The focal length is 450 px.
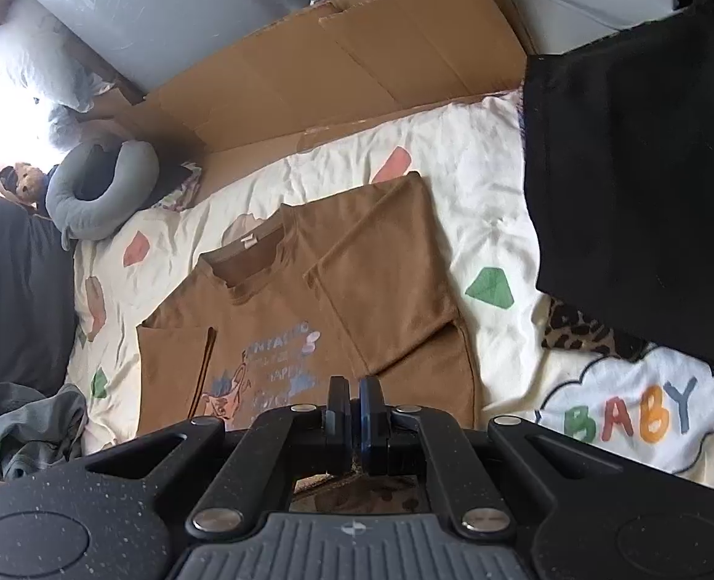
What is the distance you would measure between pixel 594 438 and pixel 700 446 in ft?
0.32

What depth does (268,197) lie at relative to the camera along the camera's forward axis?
0.75 meters

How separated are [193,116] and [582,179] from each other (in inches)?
31.76

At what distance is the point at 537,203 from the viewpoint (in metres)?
0.36

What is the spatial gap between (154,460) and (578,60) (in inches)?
19.34

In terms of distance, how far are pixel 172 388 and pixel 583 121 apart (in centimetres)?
66.1

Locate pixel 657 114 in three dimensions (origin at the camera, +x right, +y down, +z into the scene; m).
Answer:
(0.268, -0.153, 0.319)

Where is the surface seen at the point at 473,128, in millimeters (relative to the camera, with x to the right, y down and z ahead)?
(150, -207, 551)

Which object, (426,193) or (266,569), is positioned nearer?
(266,569)

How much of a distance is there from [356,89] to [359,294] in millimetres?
343

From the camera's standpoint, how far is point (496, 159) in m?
0.52

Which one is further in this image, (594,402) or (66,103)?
(66,103)

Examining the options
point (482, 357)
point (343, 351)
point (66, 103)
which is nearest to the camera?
point (482, 357)

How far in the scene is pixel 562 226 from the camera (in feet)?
1.18

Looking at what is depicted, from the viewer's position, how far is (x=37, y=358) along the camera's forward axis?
2.816 feet

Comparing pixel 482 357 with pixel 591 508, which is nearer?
pixel 591 508

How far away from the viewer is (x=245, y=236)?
715 millimetres

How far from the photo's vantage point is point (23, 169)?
898 mm

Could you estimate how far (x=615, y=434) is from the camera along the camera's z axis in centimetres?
32.5

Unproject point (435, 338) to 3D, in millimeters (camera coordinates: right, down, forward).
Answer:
(81, 51, 468)

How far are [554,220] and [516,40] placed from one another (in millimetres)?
274

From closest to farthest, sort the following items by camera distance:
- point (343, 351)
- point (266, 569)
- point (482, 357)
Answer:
point (266, 569), point (482, 357), point (343, 351)

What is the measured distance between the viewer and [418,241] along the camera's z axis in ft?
1.74
